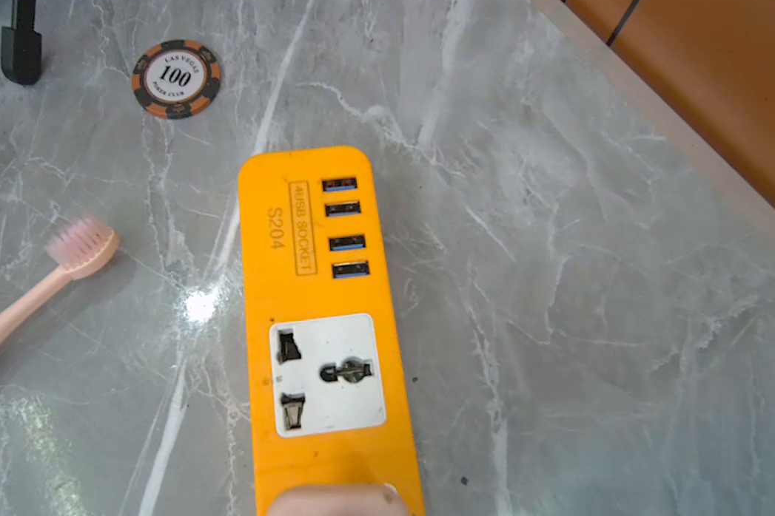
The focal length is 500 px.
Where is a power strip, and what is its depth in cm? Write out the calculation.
Position in the image: (332, 434)
Edges: (248, 352), (396, 329)
Size in the image = sqrt((396 - 248)^2 + (352 - 329)^2) = 150 px
Real size ≈ 4.8 cm
Distance from the camera = focal length * real size / size in the image = 500 * 4.8 / 150 = 16.0 cm
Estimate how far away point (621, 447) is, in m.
0.18
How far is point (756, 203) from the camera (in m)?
0.22
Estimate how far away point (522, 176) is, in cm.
21.7
